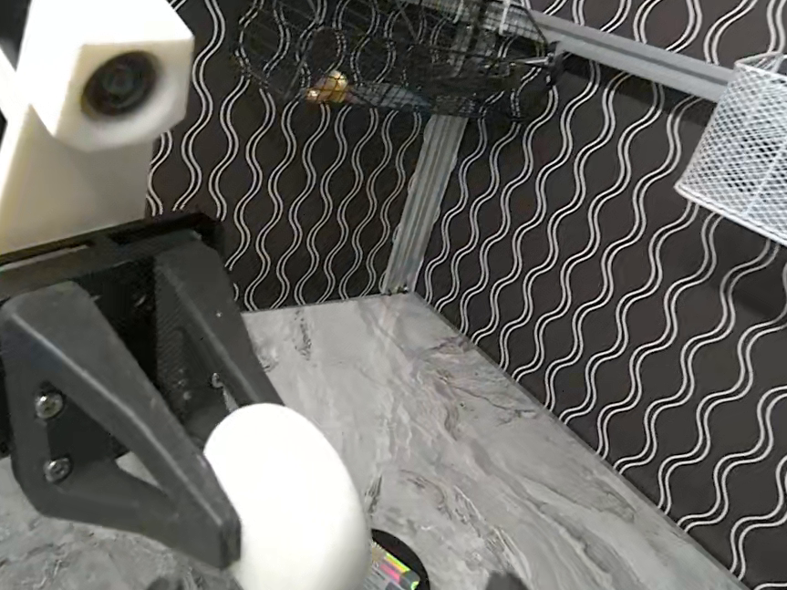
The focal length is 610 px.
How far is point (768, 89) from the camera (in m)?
0.467
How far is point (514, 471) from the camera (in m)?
0.653
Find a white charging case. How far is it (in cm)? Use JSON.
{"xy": [291, 518], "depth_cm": 13.4}
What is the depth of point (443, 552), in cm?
53.5
